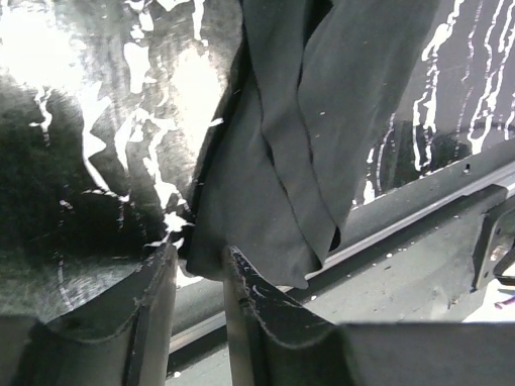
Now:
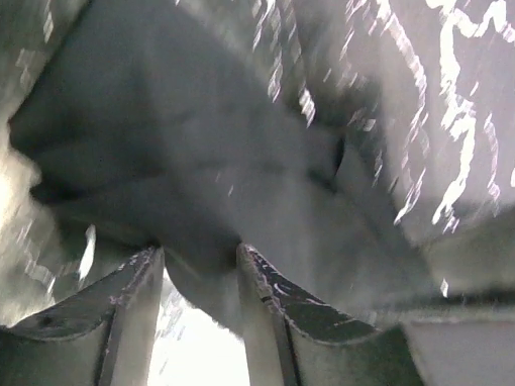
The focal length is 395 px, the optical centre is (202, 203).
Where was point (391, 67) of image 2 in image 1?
out of view
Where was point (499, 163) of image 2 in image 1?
[482, 14]
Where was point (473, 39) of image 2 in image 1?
out of view
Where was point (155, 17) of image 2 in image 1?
out of view
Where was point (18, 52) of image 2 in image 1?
out of view
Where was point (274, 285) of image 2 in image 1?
on the gripper
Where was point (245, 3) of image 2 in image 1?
out of view
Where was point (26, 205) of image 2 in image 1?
out of view
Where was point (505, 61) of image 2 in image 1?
out of view
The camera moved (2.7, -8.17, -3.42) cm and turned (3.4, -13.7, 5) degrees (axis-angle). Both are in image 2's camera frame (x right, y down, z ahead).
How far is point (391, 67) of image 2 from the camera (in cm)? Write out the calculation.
In image 1: out of view, so can't triangulate
Estimated depth ≈ 16.7 cm
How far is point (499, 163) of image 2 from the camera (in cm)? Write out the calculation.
In image 1: (482, 14)
Lens distortion: small
Without the rotation = (482, 14) rotated by (-3.4, 13.7, -5) degrees = (621, -30)
Disparity in y = -30 − 163 = -193 px
Pixels from centre = -30 − 203 = -233 px
Depth = (focal length × move down − pixels from centre × move ahead) / disparity = (395 × (-8.17) − (-233) × (-3.42)) / (-193) = (-3227.15 − 796.86) / (-193) = -4024.01 / (-193) = 20.8 cm
